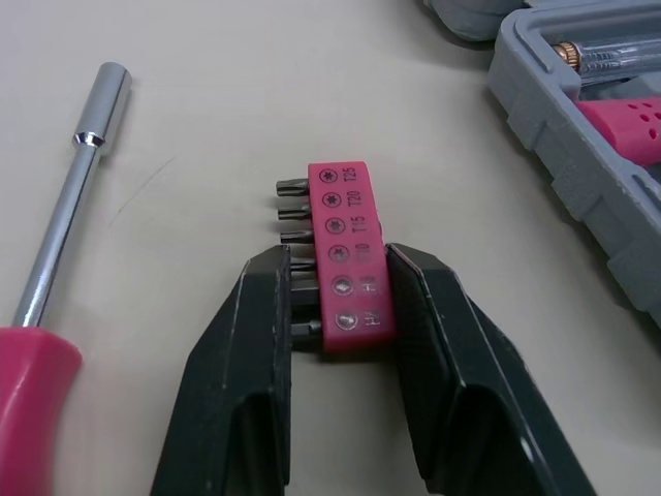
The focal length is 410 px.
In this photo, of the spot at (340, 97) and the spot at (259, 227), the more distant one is the spot at (340, 97).
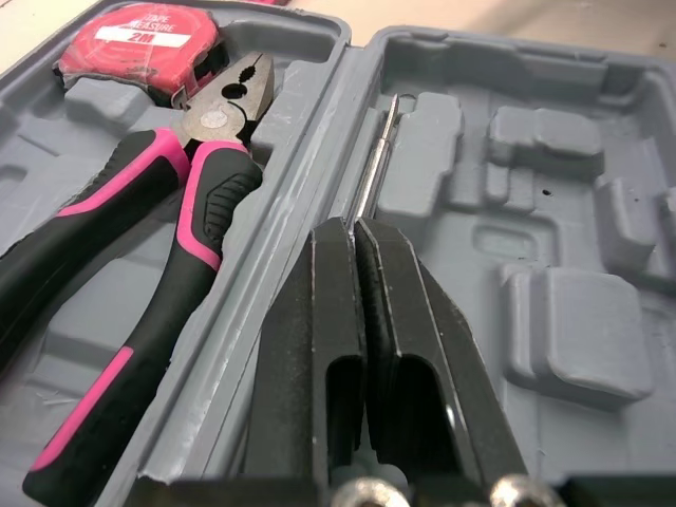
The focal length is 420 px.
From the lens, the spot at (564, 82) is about 15.9 cm away.
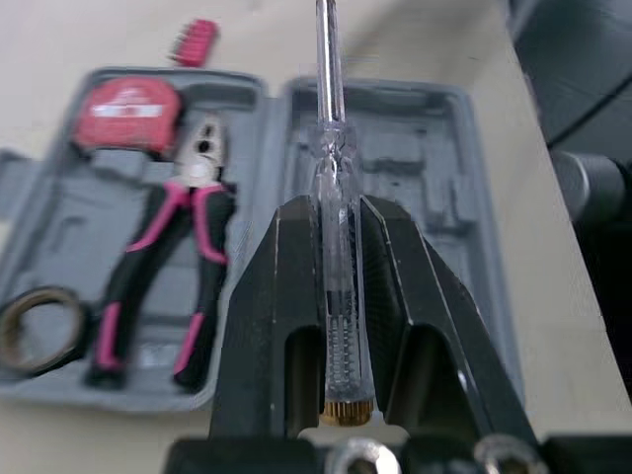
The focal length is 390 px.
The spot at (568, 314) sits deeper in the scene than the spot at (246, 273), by 12.4 cm.
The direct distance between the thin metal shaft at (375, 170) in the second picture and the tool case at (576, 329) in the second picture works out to 7.0 cm.
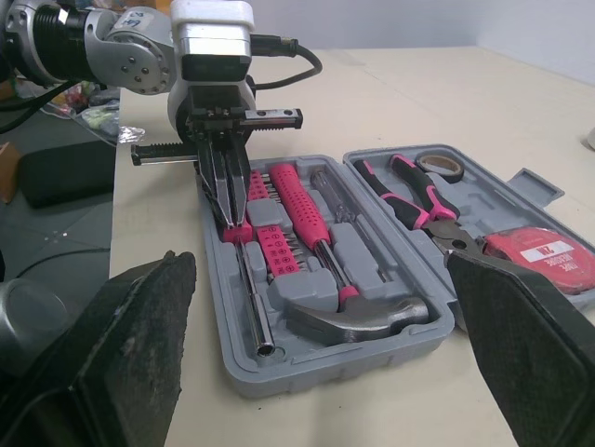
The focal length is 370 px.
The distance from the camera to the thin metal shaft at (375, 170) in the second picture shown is 12.9 cm.
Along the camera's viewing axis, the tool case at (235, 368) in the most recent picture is 16.3 cm out.
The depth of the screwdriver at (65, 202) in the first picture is 9.6 cm.
